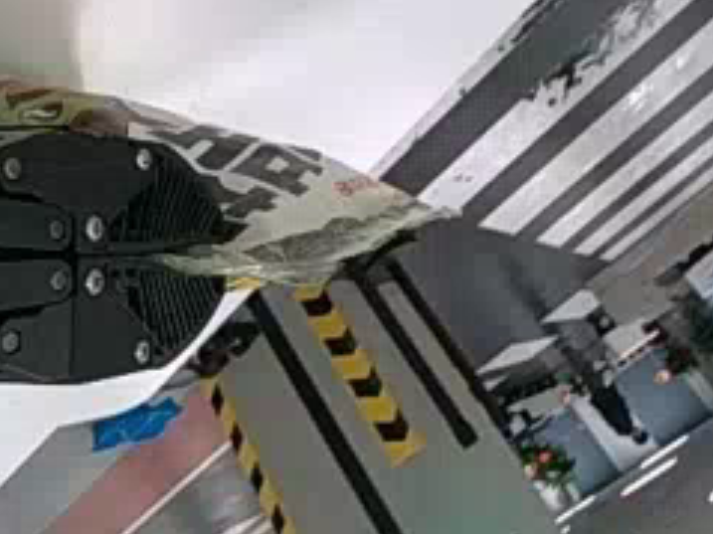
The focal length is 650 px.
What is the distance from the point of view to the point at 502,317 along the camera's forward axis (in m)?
5.421

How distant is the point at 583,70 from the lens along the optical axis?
238.7 centimetres

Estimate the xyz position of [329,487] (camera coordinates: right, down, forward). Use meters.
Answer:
(-0.095, 0.836, 2.498)

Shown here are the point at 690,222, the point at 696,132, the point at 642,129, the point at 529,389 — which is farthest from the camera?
the point at 529,389

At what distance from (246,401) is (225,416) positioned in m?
0.125

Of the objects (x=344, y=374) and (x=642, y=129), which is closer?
(x=344, y=374)

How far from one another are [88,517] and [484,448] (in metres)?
2.321

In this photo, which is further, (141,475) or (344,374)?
(141,475)

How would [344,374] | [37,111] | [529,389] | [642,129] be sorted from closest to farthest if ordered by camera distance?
[37,111]
[344,374]
[642,129]
[529,389]

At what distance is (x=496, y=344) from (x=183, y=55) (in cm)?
618.7

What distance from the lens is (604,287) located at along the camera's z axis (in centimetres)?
621.4

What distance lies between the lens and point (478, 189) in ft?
9.255

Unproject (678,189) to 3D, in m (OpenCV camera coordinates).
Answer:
(2.633, -0.634, 5.031)

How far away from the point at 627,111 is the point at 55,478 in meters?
3.085

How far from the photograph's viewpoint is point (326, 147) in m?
0.532

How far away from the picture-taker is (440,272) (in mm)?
3490

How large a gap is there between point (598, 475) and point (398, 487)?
12.156 metres

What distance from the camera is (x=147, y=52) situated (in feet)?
1.206

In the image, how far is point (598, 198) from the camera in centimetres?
397.5

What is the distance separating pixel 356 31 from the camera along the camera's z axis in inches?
17.16

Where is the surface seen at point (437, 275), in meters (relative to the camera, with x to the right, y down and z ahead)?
(0.444, 0.047, 3.502)

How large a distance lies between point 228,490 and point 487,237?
9.839 ft

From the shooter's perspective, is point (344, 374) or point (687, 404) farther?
point (687, 404)
